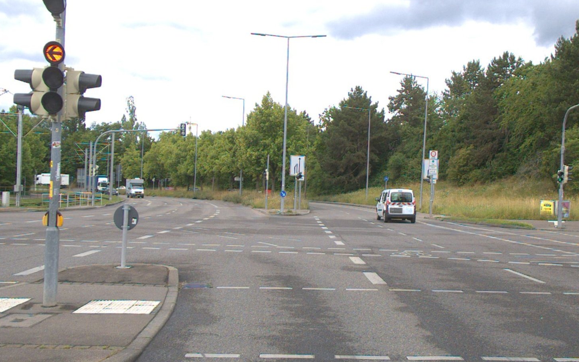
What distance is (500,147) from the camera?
7220cm

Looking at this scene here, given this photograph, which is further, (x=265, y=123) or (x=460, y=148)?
(x=460, y=148)

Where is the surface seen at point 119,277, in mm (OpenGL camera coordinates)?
(-2705, -1475, -10400)

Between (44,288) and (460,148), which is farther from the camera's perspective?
(460,148)

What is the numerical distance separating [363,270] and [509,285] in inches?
114

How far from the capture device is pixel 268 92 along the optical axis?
6377cm

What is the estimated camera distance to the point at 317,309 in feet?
27.5

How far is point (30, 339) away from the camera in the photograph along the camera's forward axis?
6.38 meters

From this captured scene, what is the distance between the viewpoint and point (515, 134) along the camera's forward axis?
6718 centimetres

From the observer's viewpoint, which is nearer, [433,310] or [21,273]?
[433,310]

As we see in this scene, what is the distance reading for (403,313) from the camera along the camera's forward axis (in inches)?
317

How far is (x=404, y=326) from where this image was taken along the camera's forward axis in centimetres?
739

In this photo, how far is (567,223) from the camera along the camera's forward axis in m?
35.0

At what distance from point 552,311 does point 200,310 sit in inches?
180

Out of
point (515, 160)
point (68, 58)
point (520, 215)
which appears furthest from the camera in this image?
point (515, 160)

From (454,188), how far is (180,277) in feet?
194

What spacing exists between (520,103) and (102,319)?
6084cm

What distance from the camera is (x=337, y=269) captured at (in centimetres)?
1248

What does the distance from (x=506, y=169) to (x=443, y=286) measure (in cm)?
6096

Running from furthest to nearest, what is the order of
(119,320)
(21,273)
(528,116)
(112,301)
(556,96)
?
(528,116)
(556,96)
(21,273)
(112,301)
(119,320)

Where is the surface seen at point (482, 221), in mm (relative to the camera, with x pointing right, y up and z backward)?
(10773, -2166, -35479)

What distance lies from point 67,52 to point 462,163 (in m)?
66.7

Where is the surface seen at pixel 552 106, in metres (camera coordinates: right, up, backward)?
(22.06, 5.99, -53.37)
